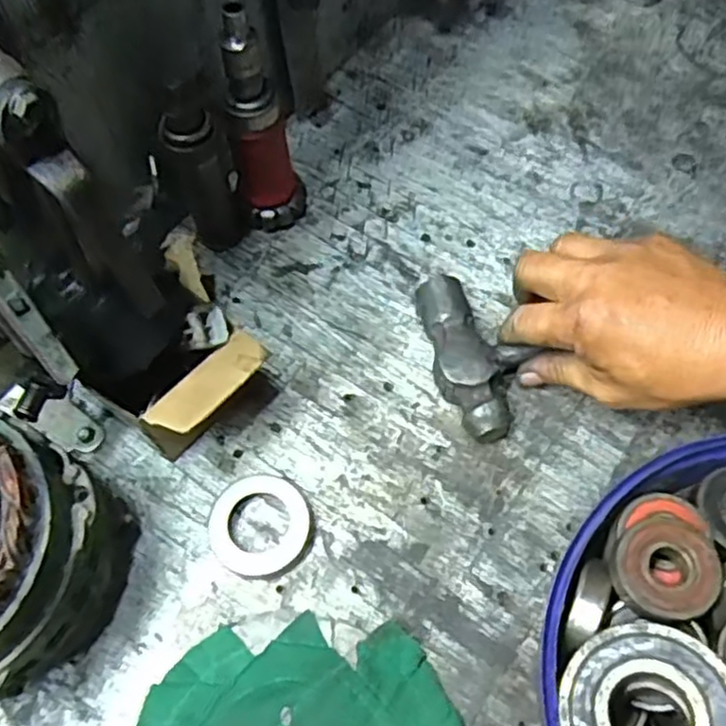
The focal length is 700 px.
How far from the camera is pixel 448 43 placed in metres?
0.589

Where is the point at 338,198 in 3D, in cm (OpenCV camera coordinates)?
(-1.7, -12.1, 52.1)

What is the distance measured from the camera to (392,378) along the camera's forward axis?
454 millimetres

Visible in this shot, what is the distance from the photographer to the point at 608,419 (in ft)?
1.425

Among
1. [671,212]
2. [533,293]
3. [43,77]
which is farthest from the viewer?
[671,212]

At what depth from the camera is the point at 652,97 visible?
21.90 inches

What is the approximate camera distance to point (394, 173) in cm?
52.7

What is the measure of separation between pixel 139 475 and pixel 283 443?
8.9cm

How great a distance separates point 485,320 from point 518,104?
0.201m

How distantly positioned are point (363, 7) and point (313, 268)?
0.226 m

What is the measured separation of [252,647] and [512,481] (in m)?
0.176

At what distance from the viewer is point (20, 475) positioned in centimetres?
31.1

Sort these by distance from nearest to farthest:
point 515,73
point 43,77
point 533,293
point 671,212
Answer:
point 43,77, point 533,293, point 671,212, point 515,73

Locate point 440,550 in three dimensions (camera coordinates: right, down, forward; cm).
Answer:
(4.5, 10.9, 40.3)

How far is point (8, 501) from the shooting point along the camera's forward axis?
300 mm

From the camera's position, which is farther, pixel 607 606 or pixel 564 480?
pixel 564 480

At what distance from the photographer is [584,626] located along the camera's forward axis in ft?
1.047

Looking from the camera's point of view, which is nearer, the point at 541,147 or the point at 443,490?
the point at 443,490

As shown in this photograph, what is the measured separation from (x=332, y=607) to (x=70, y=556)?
14.3cm

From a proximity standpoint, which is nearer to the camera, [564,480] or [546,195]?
[564,480]

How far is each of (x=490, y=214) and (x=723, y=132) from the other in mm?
196

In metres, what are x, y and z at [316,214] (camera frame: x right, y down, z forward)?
(-0.034, -0.107, 0.514)

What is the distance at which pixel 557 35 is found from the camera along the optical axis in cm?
58.6
